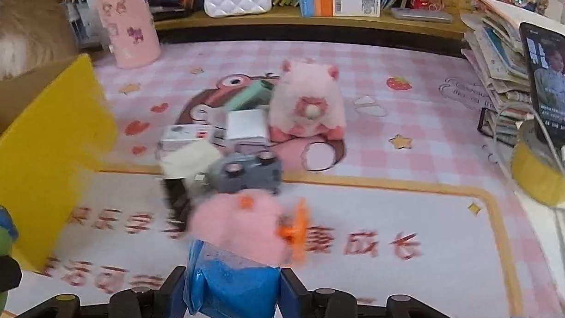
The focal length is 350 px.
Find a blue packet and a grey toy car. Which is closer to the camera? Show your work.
Blue packet: at (234, 290), depth ≈ 11.6 cm
Grey toy car: at (234, 173), depth ≈ 28.3 cm
Comparison: 11.6 < 28.3
Answer: blue packet
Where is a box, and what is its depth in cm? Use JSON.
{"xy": [24, 141], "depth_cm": 26.1}
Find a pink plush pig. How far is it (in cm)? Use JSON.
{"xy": [306, 104], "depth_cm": 29.6}
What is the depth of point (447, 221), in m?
0.262
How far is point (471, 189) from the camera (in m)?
0.281
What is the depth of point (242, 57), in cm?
53.8
